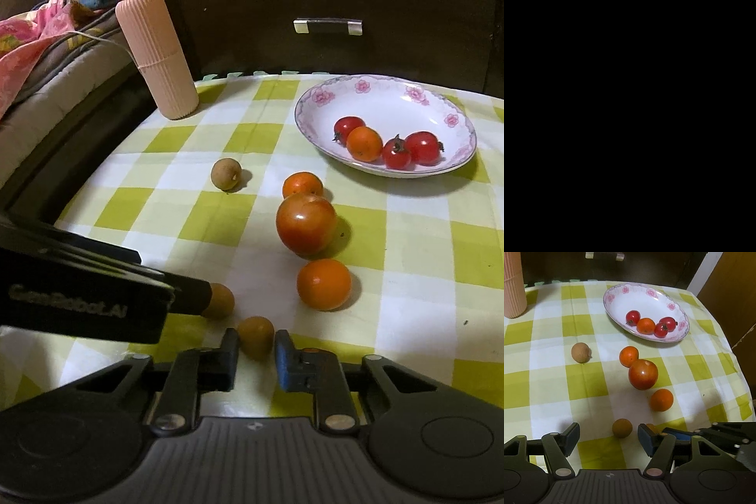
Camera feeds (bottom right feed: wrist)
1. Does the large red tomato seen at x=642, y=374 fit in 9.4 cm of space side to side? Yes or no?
Yes.
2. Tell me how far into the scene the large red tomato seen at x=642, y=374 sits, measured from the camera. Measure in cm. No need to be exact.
It's 20 cm away.
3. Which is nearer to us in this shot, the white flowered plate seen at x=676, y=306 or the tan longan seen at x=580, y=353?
Should be the tan longan.
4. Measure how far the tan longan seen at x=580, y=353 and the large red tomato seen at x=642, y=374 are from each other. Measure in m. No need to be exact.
Just about 0.09 m.
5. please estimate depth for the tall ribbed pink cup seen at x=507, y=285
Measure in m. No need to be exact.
It's about 0.16 m away.
